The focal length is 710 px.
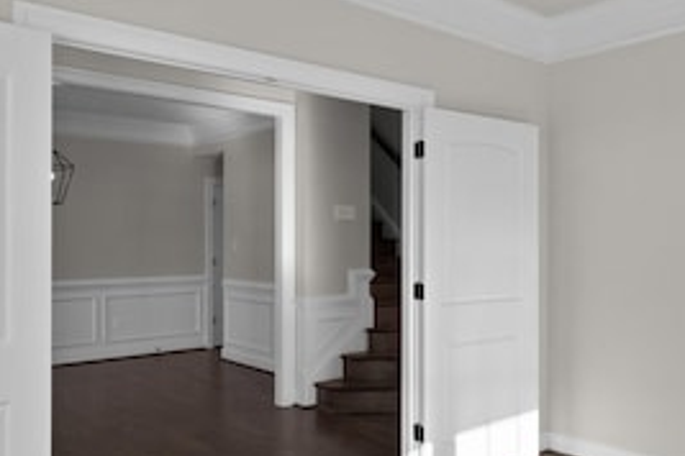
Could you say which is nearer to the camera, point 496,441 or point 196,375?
point 496,441

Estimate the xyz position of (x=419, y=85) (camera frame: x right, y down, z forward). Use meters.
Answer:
(0.43, -0.75, 3.73)

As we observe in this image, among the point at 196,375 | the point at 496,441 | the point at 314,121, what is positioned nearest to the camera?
the point at 496,441

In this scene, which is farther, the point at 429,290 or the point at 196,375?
the point at 196,375

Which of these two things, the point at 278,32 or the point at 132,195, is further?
the point at 132,195

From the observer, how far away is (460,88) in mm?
3925

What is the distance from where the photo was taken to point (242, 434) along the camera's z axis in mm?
5122

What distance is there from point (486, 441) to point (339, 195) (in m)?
2.90

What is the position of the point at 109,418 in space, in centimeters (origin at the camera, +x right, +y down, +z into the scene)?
(-166, 145, 582)

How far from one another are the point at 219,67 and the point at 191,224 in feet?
21.8

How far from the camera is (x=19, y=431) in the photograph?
2.57m

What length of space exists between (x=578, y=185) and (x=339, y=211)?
253 centimetres

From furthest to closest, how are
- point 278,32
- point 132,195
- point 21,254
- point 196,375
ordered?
1. point 132,195
2. point 196,375
3. point 278,32
4. point 21,254

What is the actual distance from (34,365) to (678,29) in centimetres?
331

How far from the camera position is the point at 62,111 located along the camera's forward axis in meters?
8.43

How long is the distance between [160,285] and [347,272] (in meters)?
3.77

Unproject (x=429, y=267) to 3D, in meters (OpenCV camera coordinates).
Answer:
(0.48, 0.21, 3.66)

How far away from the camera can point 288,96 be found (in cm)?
602

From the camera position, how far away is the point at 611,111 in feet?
12.9

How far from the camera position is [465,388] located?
3.78 meters

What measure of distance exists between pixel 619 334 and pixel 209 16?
106 inches

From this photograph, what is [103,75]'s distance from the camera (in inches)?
220

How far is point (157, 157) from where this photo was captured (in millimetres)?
9312
